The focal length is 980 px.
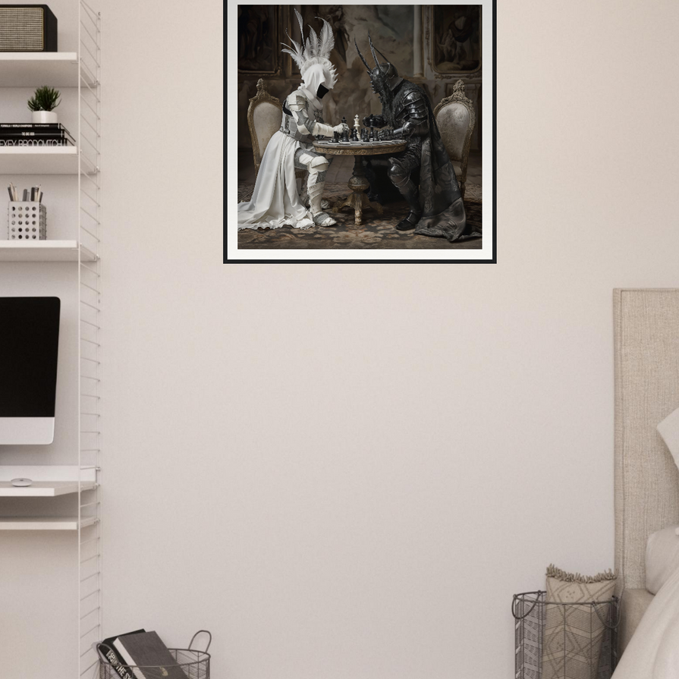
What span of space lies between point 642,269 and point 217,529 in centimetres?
161

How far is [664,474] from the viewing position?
3.03 m

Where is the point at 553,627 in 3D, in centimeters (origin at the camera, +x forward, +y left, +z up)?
(286, -64, -86)

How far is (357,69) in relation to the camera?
3.22 metres

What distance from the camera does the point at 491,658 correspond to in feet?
10.0

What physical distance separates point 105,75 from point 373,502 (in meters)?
1.63

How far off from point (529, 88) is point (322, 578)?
172cm

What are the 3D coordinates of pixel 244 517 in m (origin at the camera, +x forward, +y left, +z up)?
(3.13, 0.31, -0.58)

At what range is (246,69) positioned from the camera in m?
3.22

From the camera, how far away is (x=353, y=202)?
3.19 metres

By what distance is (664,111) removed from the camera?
3.18 m

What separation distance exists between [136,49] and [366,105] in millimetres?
763

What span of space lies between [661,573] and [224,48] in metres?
2.12

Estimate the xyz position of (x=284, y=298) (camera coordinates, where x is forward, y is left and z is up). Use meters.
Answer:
(3.18, 0.18, 0.13)

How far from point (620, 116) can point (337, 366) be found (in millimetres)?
1219

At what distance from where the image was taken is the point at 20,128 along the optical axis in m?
3.02

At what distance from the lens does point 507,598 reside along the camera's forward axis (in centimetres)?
308

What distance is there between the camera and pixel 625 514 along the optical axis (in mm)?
3030
